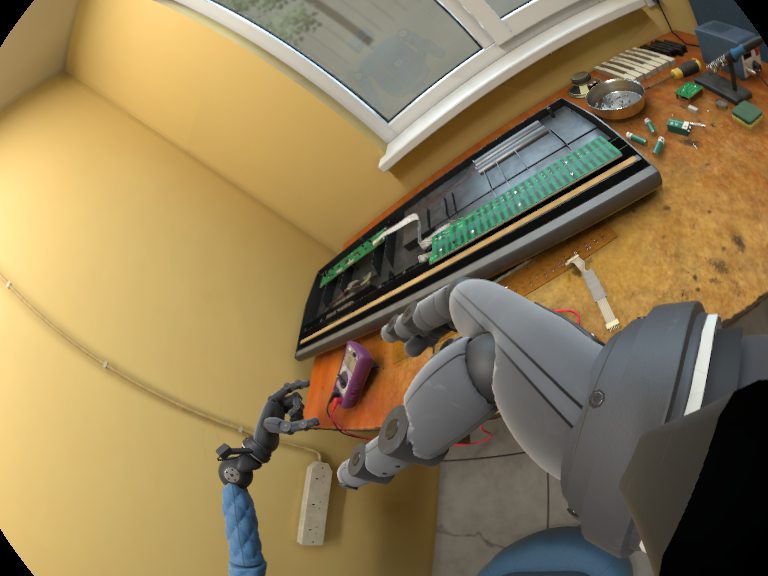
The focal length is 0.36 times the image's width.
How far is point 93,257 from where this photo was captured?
1.447 feet

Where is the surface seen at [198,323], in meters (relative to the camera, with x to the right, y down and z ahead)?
(-0.520, 0.099, 0.640)

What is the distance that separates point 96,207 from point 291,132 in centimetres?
68.5

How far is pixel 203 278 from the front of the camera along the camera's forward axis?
699 millimetres

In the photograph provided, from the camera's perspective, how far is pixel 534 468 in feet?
2.48

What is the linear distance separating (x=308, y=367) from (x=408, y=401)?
825mm

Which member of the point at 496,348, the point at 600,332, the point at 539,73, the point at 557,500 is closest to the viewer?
the point at 496,348

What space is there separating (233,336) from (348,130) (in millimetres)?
707

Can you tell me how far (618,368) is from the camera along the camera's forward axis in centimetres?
4.0

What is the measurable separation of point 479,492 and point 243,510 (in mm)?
928

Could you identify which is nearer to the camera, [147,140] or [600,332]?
[600,332]

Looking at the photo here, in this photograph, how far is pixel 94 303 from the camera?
41.8 cm

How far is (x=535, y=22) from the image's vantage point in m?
0.42

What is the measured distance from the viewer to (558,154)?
15.84 inches

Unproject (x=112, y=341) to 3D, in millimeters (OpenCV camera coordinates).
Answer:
(-680, 134, 433)

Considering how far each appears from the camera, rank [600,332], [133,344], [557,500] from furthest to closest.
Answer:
[557,500] > [133,344] > [600,332]

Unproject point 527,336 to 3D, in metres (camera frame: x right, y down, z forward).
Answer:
(0.040, 0.013, 0.068)

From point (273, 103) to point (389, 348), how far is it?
78.8 cm

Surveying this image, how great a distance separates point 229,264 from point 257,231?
7.36 inches

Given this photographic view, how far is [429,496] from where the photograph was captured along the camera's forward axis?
0.93m

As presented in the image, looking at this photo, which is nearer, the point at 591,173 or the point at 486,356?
the point at 486,356

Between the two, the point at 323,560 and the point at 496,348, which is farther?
the point at 323,560

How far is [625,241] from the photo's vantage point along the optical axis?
10.79 inches
